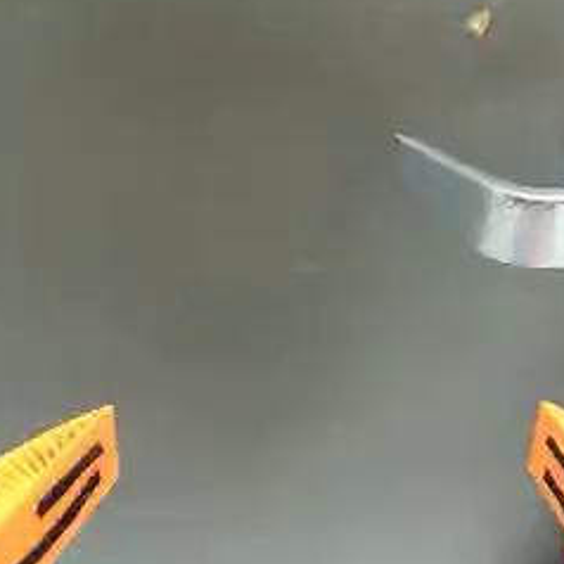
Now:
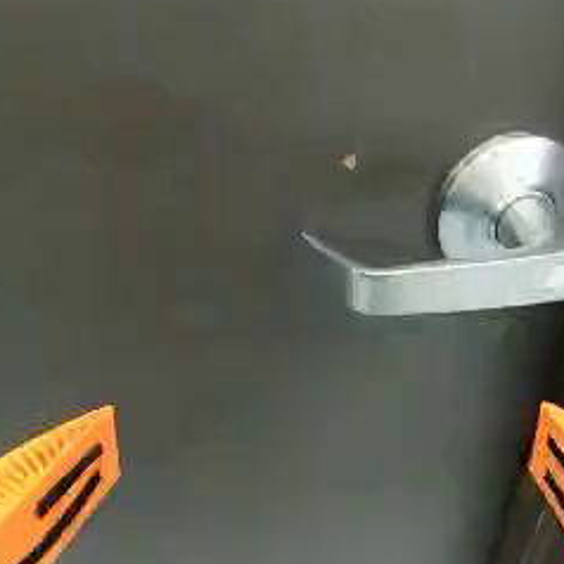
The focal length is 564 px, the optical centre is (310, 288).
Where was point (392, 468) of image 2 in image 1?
[474, 452]
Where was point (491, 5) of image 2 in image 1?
out of view
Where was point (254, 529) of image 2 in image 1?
[300, 516]
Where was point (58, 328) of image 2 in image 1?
[45, 272]
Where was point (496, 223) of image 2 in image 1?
out of view
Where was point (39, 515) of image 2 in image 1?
on the gripper
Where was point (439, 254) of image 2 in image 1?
out of view
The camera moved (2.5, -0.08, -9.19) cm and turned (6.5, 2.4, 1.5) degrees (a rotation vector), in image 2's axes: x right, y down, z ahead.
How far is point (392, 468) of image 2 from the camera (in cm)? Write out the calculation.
Match in image 1: (474, 452)
Lens distortion: small
With the camera's turn undone = (474, 452) rotated by (-6.5, -2.4, -1.5) degrees = (460, 517)
Shift in x = 460 − 392 = 68 px
Pixels from centre = 460 − 310 = 150 px
Depth = (focal length × move right − pixels from centre × move ahead) / shift = (564 × 2.5 − 150 × (-9.19)) / 68 = (1410 − (-1378.5)) / 68 = 2788.5 / 68 = 41.0 cm
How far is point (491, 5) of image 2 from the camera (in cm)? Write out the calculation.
Match in image 1: out of view, so can't triangulate
Estimated depth ≈ 25.6 cm
